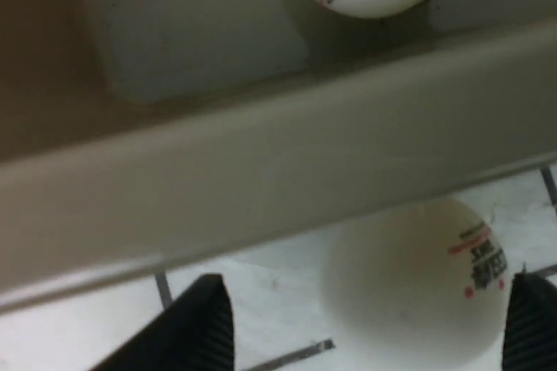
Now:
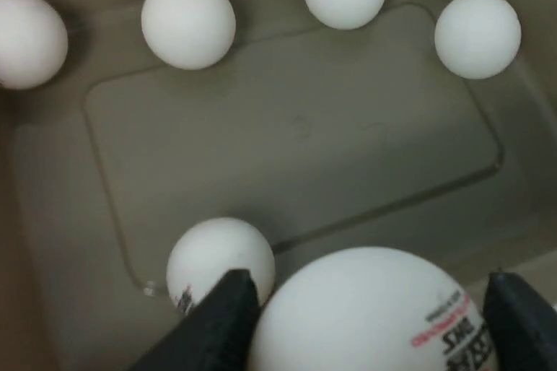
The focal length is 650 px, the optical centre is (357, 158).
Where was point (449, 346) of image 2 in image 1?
on the gripper
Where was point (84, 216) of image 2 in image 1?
out of view
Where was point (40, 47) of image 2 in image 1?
out of view
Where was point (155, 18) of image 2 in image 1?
out of view
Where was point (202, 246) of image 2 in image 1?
out of view
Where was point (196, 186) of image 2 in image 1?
out of view
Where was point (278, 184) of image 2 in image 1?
out of view
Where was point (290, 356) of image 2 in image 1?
moved
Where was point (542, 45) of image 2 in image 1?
out of view
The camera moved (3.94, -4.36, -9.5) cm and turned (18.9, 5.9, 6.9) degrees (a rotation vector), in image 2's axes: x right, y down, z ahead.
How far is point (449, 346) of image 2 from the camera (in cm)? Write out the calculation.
Match in image 1: it moves with the camera, so can't triangulate
Estimated depth ≈ 8.9 cm
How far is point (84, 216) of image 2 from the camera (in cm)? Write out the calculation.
Match in image 1: out of view, so can't triangulate
Estimated depth ≈ 25.4 cm
